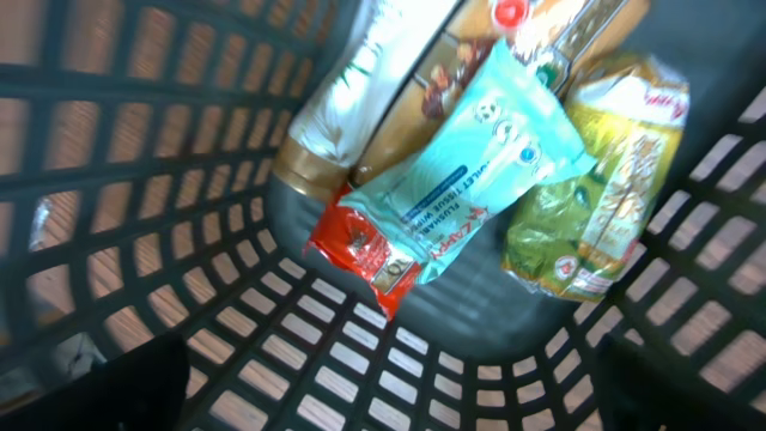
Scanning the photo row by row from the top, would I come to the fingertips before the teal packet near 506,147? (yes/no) No.
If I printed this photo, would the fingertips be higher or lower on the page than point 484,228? In the photo, the fingertips appear lower than point 484,228.
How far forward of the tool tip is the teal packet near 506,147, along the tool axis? I'd say 0.127 metres.
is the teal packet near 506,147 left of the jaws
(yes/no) no
